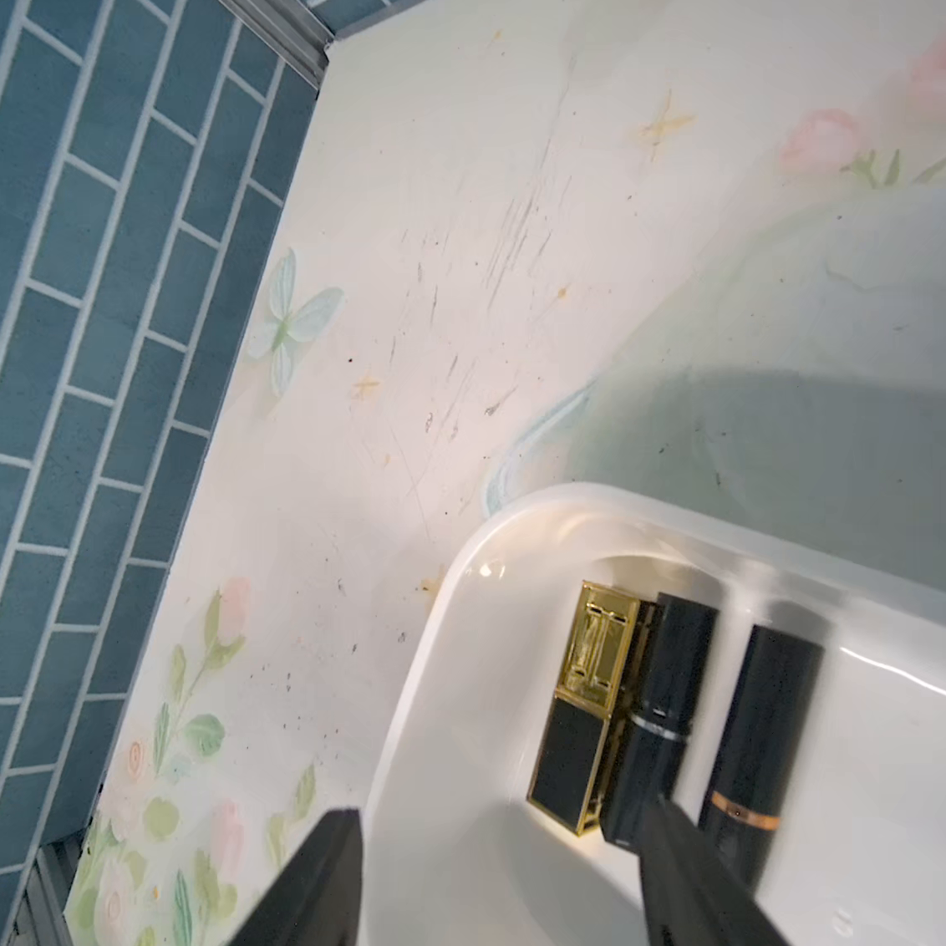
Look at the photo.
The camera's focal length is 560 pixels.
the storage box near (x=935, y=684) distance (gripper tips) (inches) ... 5
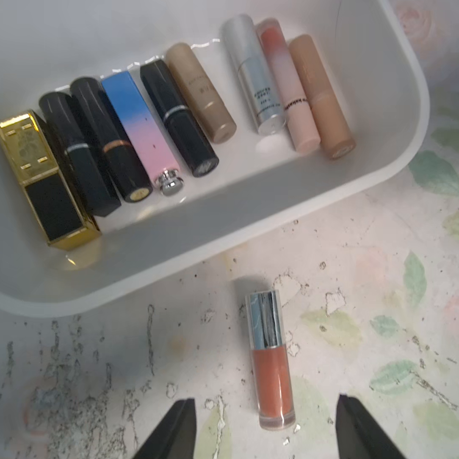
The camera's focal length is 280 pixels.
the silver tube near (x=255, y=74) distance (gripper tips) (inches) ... 8
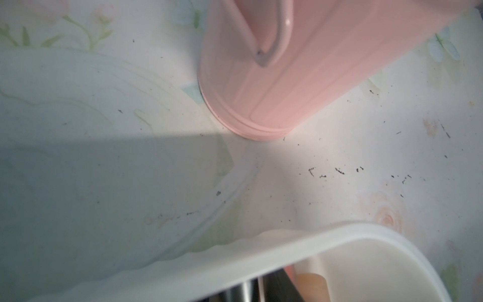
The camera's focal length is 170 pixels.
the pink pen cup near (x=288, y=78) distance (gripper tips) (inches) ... 4
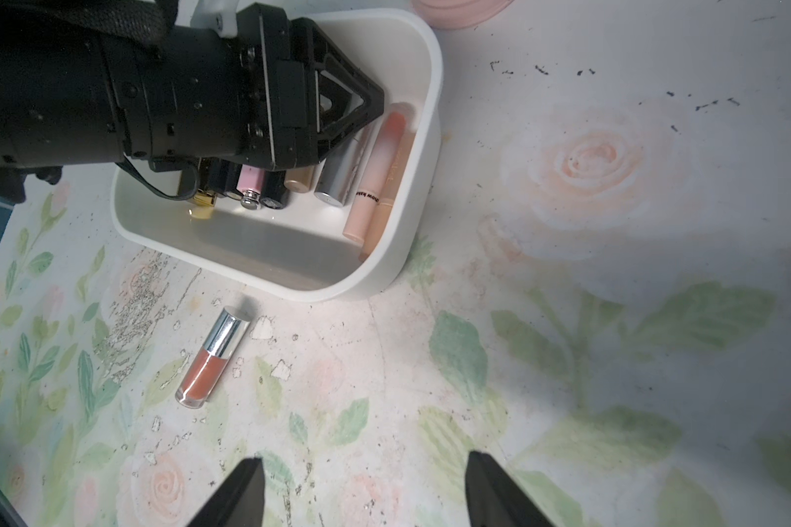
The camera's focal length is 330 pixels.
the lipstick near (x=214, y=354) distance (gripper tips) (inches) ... 8
